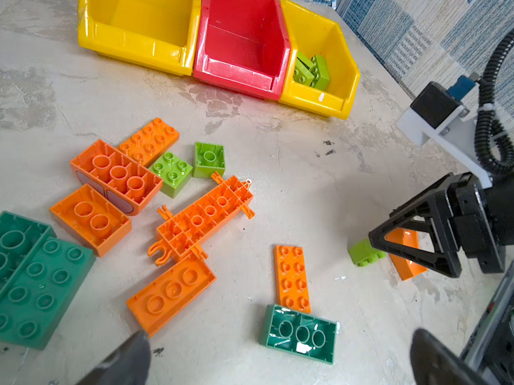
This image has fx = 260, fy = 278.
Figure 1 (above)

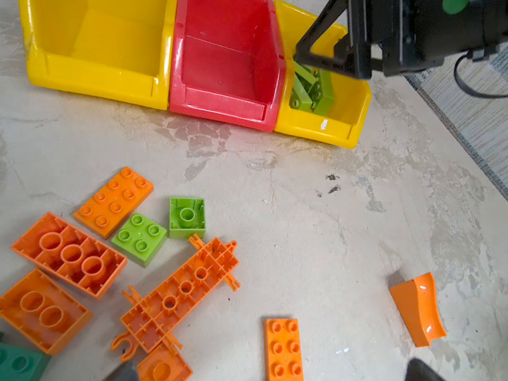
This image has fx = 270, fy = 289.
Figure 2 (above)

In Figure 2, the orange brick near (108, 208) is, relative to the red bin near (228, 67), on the left.
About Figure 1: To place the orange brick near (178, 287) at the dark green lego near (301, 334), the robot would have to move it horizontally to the right in the image.
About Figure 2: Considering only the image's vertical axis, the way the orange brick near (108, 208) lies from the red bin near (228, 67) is down.
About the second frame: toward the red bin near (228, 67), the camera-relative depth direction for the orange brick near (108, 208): farther
